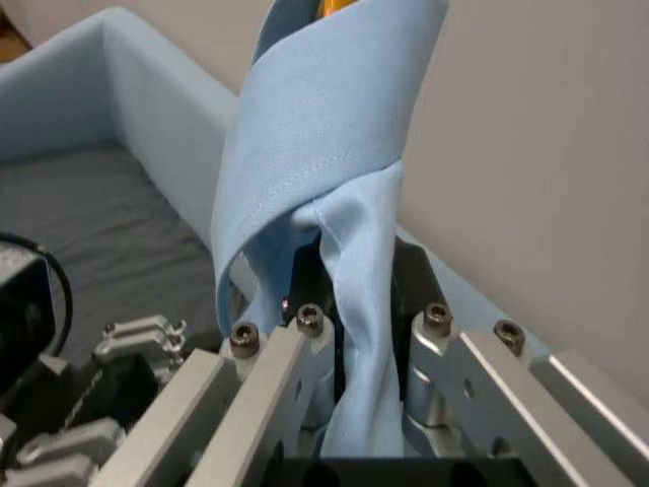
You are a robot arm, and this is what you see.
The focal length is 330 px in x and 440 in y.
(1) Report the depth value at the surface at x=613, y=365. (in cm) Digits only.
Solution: 52.8
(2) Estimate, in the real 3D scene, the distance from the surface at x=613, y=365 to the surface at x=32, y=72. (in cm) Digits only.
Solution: 158.6
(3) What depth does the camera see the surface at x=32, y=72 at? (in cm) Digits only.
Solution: 103.5
